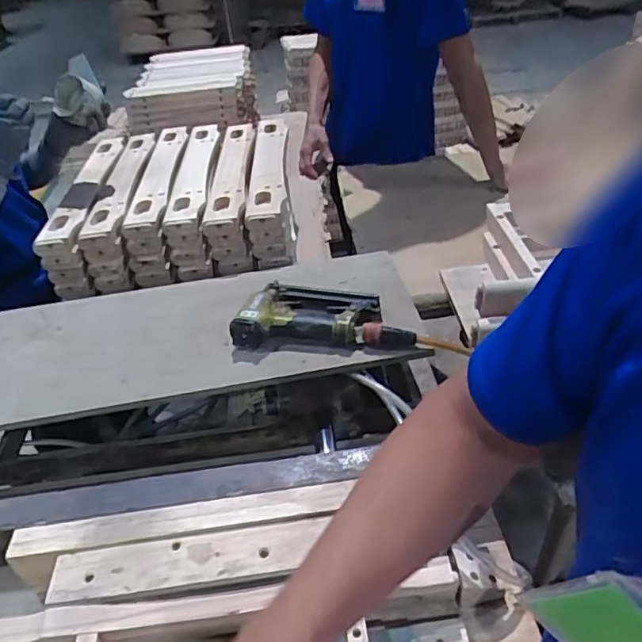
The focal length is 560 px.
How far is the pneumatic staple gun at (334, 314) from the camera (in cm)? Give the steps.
Edges: (229, 332), (415, 333)
Actual span ~ 27.8 cm
Span in pixels = sqrt((415 - 229)**2 + (333 - 332)**2) = 186 px
Distance = focal length * actual span / span in pixels = 560 * 27.8 / 186 = 83.7 cm
